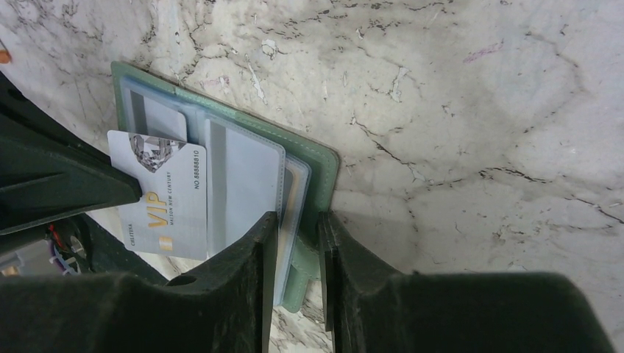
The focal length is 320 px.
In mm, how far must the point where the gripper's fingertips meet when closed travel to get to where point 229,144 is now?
52

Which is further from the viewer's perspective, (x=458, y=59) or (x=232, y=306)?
(x=458, y=59)

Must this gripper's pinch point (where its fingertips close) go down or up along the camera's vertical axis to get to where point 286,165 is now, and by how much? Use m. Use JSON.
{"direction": "up", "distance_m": 0.024}

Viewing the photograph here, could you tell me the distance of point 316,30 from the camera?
4.76 inches

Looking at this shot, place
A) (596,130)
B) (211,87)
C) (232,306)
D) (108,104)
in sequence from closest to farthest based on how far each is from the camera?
(232,306) < (596,130) < (211,87) < (108,104)

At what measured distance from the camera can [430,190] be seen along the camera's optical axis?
0.120 meters

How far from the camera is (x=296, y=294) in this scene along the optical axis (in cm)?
18.0

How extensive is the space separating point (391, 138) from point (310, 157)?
39 millimetres

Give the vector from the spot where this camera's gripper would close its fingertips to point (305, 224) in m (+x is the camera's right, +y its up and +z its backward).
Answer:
(0.003, -0.004, -0.007)

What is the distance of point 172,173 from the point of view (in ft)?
0.587

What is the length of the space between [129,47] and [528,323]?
225mm

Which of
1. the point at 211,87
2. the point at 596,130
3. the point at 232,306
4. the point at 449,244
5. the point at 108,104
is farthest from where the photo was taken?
the point at 108,104

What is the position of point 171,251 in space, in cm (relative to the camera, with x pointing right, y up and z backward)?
(-9.2, -4.7, -20.5)

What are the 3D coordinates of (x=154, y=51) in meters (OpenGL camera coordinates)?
(-0.090, 0.071, -0.178)

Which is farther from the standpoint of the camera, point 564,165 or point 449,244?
point 449,244

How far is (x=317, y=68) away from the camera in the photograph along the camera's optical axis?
0.416 feet

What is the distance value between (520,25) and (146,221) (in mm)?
206

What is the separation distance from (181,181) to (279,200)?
0.066 meters

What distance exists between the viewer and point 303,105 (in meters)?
0.137

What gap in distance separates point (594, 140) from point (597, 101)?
1.1 cm

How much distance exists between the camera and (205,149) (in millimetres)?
169

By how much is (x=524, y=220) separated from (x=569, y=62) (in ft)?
0.163

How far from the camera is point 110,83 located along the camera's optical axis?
8.45 inches

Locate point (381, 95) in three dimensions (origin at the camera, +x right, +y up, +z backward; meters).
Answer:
(0.025, 0.030, -0.117)

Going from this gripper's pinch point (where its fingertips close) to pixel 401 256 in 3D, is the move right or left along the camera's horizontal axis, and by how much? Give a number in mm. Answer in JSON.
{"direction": "right", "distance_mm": 44}

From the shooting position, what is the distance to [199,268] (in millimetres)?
83

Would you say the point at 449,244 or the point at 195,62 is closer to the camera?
the point at 449,244
